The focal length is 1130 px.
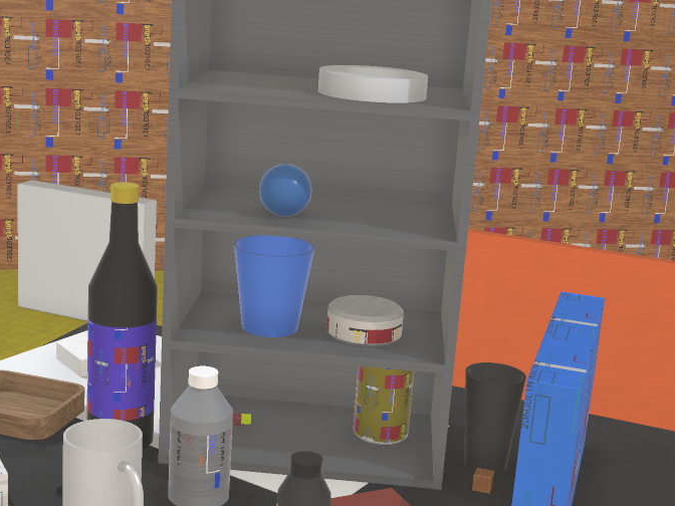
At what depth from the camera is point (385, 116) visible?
1316 millimetres

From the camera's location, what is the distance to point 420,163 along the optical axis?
132.7 centimetres

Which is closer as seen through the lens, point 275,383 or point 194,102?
point 194,102

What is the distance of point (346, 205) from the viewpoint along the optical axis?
129.2 cm

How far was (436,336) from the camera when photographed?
1.286m

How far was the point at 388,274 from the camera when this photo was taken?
1.365 metres

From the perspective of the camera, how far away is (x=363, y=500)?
1185mm

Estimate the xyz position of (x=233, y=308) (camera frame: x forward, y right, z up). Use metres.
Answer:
(1.332, -0.123, -0.066)

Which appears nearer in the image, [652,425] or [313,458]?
[313,458]

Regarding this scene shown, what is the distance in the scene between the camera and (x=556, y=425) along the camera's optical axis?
1.059 m

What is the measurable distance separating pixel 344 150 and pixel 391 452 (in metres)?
0.357

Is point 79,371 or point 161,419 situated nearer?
point 161,419

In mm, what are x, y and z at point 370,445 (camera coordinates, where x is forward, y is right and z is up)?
(1313, 38, -224)

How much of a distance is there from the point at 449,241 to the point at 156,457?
414mm

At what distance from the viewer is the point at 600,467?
132.3cm

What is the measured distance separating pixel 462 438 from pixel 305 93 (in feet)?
1.573

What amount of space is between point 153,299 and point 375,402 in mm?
281
